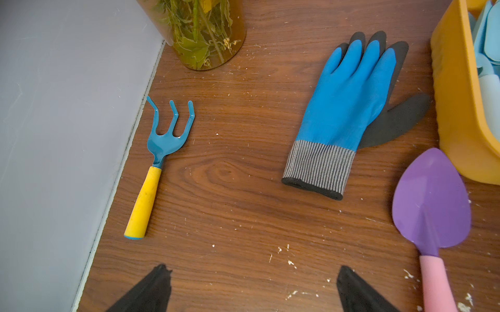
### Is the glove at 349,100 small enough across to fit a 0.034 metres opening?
No.

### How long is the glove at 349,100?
0.239 metres.

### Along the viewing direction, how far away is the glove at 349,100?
0.241 metres.

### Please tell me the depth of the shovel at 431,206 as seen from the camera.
0.198 metres.

